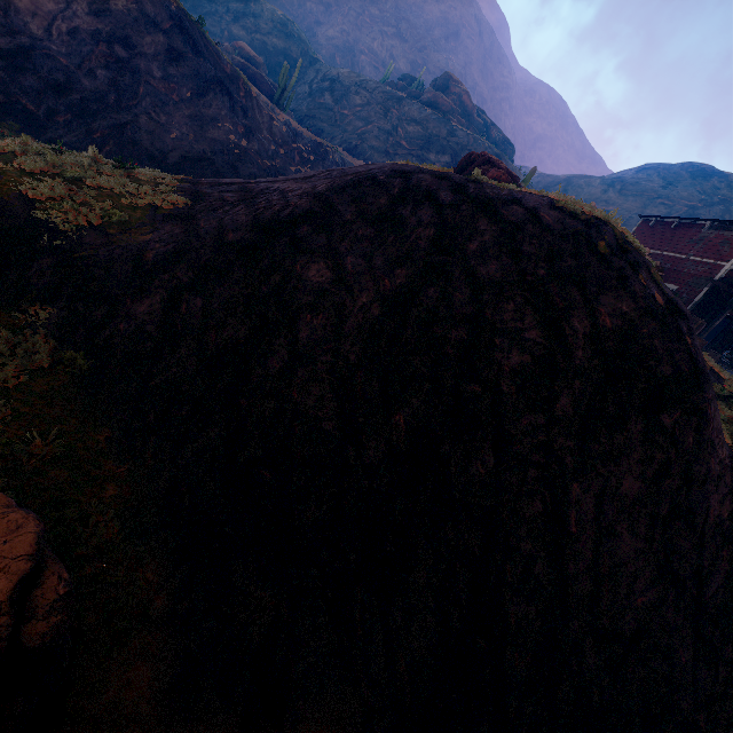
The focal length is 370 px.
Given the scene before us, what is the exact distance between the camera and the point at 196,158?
2172cm

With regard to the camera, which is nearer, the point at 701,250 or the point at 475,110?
the point at 701,250

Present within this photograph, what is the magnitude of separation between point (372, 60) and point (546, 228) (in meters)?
78.9

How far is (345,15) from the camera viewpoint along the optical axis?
68.4m

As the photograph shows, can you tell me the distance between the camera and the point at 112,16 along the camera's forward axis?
1962cm

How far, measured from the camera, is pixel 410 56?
68.9 m

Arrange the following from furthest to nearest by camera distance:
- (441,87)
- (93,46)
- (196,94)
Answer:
(441,87) > (196,94) > (93,46)

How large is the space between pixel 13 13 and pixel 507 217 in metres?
25.6

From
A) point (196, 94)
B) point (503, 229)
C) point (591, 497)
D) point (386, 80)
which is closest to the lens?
point (591, 497)

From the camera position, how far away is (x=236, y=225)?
980 cm

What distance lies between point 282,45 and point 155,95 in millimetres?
46160

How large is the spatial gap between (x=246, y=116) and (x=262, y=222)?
22753 mm

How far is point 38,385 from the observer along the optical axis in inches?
256

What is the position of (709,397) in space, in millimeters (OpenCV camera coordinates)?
(6402, 588, 6840)

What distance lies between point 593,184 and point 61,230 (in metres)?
72.5

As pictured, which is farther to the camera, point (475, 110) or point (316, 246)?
point (475, 110)

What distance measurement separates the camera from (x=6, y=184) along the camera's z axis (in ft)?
27.8

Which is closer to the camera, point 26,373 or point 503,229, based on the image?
point 26,373

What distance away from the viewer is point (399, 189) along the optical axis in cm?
1076

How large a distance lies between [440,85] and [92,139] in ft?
160

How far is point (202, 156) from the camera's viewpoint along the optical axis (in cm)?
2195

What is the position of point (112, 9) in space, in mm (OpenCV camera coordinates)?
(-13595, -19119, 19641)

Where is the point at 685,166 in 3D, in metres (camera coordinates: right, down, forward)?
(50.10, -31.39, 57.56)
